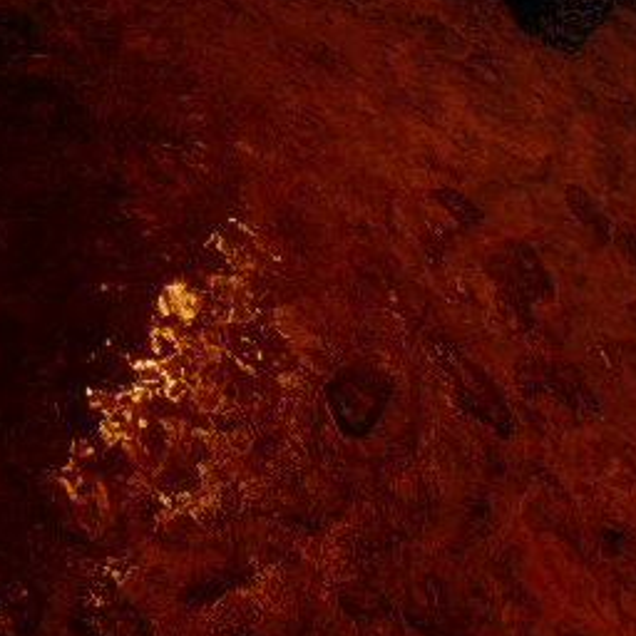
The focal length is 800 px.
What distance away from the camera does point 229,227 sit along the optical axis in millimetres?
1540

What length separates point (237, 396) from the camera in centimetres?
141

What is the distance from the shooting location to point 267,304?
152 cm

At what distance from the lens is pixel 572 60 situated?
10.1 ft

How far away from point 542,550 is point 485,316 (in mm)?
498

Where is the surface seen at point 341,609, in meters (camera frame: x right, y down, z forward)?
(0.03, 0.43, 1.31)

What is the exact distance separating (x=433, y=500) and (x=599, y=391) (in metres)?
0.60

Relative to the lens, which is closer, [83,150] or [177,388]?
[177,388]

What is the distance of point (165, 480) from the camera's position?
4.16ft

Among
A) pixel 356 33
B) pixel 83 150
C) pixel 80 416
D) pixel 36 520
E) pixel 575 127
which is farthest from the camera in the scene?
pixel 575 127

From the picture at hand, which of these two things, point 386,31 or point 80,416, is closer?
point 80,416

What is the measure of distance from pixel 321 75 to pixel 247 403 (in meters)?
1.04

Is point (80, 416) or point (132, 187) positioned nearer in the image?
point (80, 416)

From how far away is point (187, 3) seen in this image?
1913 millimetres

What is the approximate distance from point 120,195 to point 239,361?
0.37 metres

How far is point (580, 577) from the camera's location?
1594mm

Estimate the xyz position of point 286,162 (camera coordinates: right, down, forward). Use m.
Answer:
(-0.07, -0.35, 1.73)

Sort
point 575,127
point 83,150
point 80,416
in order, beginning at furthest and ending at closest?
point 575,127 → point 83,150 → point 80,416

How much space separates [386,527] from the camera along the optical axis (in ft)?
4.65

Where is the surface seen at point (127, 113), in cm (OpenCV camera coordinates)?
(-39, -42, 154)

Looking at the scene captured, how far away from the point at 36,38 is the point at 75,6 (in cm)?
18

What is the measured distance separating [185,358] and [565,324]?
101 cm

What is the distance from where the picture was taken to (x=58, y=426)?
3.97 ft
